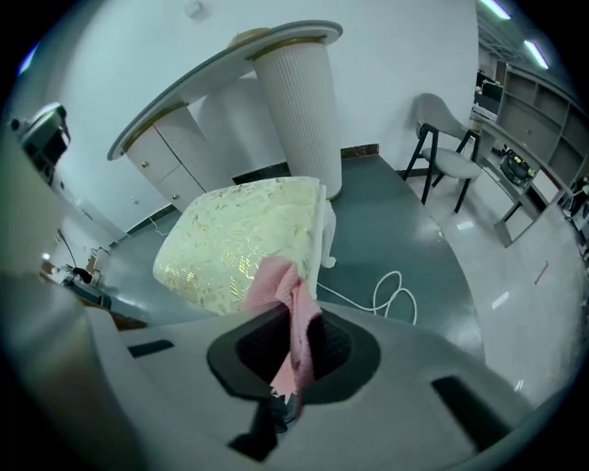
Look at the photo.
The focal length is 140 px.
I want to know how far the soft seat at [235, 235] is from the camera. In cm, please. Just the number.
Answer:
20.4
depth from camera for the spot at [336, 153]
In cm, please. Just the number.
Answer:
57.9
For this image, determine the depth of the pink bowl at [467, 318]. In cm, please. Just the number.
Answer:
Not in frame
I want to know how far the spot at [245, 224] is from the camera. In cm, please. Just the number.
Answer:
20.8
